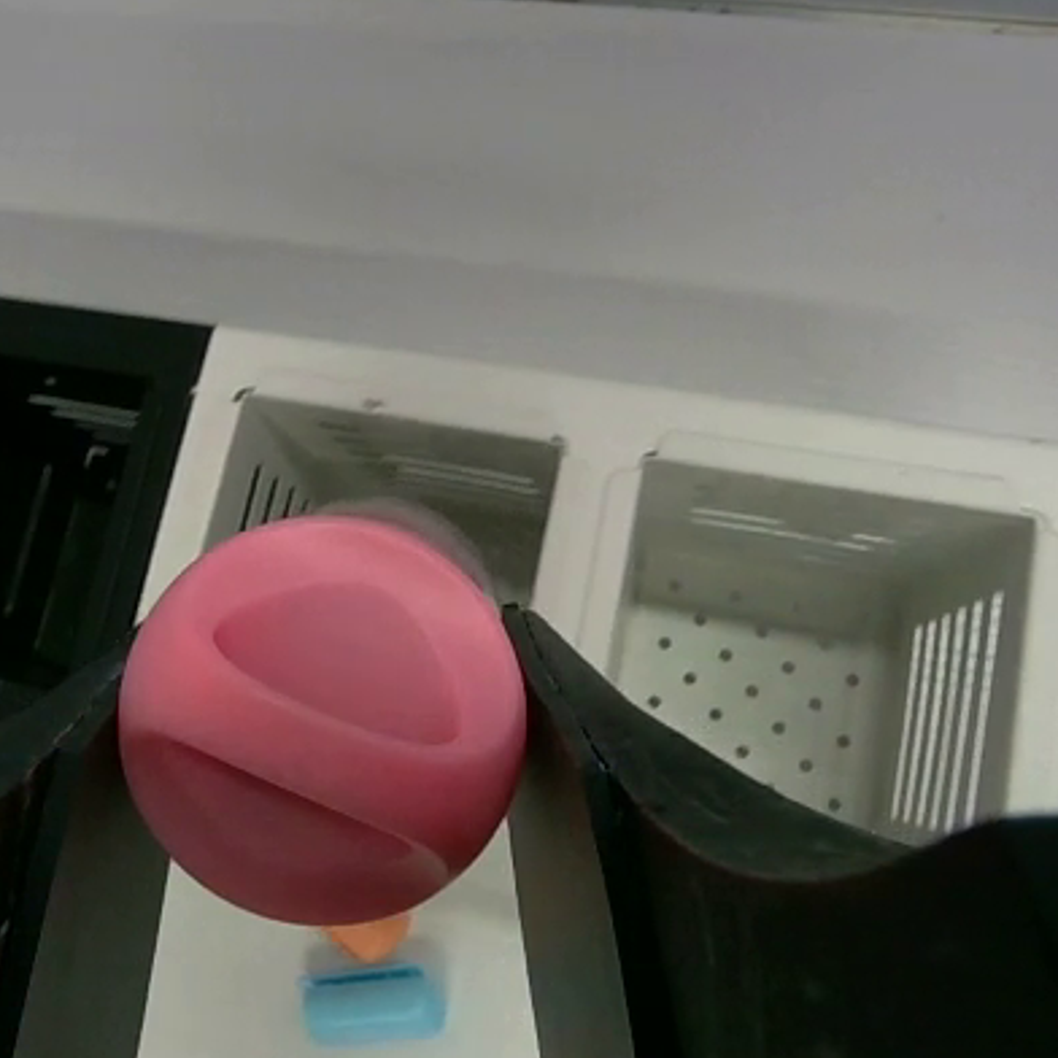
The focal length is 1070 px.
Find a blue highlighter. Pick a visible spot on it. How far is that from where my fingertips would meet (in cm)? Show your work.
Where the fingertips would meet: pixel (342, 634), depth ≈ 14.9 cm
Blue highlighter: pixel (379, 1002), depth ≈ 30.8 cm
Ahead = object depth − fingertip depth = 30.8 − 14.9 = 15.9 cm
Right of the fingertips ≈ 0.5 cm
Down from the fingertips ≈ 12.8 cm
Straight-line distance = √(ahead² + right² + down²) = √(15.9² + 0.5² + 12.8²) = 20.4 cm
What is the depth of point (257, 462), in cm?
25.6
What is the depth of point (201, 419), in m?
0.245
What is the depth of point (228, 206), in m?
0.412
